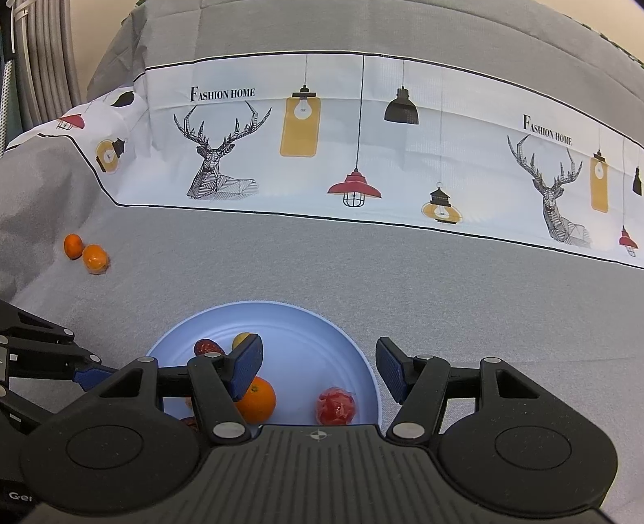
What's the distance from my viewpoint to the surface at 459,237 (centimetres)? 40.8 centimetres.
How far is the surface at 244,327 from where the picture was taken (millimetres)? 276 millimetres.
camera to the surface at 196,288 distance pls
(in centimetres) 32.5 centimetres.
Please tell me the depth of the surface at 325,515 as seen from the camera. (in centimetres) 3.3 centimetres.
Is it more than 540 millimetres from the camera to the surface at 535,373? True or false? False.
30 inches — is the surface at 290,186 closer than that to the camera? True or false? True.
